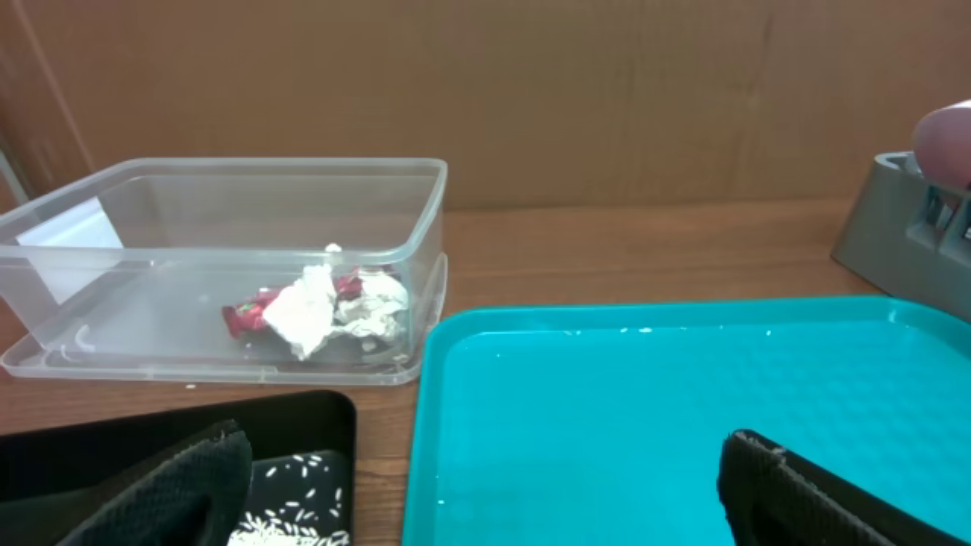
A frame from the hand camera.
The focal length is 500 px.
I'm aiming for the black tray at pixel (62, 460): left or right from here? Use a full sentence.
To grasp the black tray at pixel (62, 460), the jaws have to slide left.

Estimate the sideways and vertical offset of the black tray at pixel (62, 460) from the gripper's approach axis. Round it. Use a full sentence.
To line the gripper up with the black tray at pixel (62, 460) in its own frame, it should move 0.23 m to the left and 0.14 m down.

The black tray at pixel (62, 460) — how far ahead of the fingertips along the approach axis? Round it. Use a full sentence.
Along where the gripper points, the separation between its tips and the black tray at pixel (62, 460) is 0.13 m.

